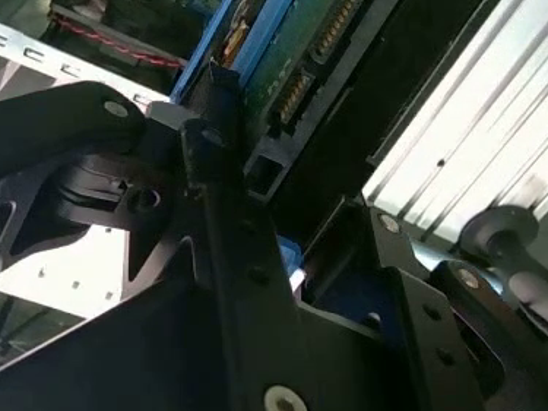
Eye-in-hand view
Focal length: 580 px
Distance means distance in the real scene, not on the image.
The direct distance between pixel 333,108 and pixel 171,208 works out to 3.8 cm.
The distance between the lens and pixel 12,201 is 8.8 cm.
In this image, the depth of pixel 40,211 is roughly 9.9 cm.
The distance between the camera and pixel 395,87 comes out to 11.5 cm.
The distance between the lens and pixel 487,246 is 63.7 cm.
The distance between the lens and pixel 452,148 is 57.9 cm.
